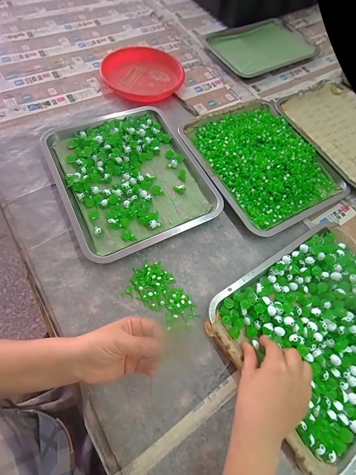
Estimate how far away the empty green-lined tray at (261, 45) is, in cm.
66.8
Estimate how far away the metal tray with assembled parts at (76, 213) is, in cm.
45.6
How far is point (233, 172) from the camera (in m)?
0.477
